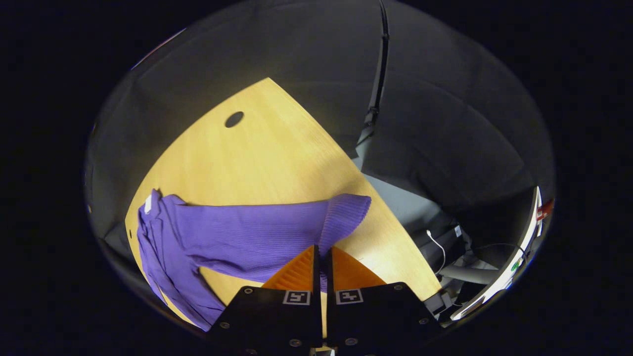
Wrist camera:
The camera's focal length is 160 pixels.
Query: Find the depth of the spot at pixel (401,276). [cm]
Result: 15.5 centimeters
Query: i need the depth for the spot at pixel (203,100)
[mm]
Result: 295 millimeters
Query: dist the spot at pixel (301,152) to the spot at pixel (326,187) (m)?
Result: 0.072 meters
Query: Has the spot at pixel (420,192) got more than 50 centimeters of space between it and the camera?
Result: yes
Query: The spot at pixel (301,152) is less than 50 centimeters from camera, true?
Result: yes
